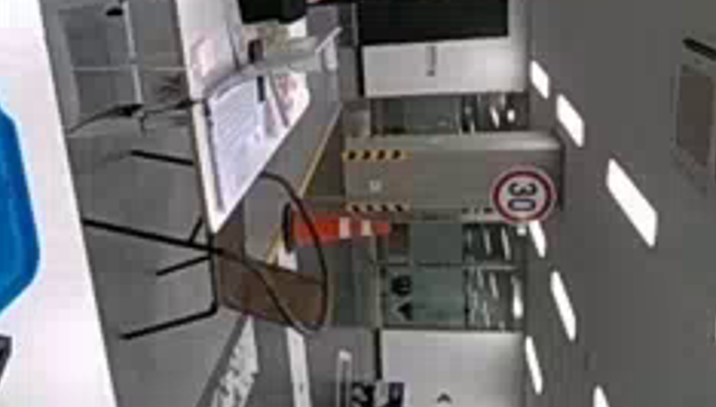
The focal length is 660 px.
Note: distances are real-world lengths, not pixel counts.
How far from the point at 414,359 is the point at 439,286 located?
1.24 meters

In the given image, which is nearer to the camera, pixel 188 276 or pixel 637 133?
pixel 188 276

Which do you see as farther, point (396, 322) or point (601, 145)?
point (396, 322)

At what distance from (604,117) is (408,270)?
483.6 centimetres

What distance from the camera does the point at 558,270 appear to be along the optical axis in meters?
8.41

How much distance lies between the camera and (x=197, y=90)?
46.33 inches

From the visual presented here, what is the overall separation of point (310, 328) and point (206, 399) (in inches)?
49.73

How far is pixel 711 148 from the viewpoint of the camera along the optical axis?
4.09 metres

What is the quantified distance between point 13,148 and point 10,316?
0.623 ft

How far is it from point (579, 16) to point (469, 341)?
16.214ft

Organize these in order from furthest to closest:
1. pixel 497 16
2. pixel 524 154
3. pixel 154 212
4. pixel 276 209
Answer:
pixel 497 16 → pixel 524 154 → pixel 276 209 → pixel 154 212

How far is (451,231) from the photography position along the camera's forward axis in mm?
10837

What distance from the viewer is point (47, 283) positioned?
0.60 metres

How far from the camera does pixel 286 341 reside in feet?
17.00

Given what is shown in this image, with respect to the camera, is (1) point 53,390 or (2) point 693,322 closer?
(1) point 53,390

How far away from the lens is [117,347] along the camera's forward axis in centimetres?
236.8

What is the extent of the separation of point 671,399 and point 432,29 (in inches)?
236.74

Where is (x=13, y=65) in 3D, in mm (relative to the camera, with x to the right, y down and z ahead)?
(-304, -121, 540)

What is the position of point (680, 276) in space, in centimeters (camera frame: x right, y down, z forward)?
(207.9, 46.5, 475.5)

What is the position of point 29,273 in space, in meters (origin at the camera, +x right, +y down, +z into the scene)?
(-0.236, 0.052, 0.451)

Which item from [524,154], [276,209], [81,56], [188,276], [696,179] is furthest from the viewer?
[524,154]

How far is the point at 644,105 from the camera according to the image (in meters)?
5.26

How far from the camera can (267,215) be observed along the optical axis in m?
4.76
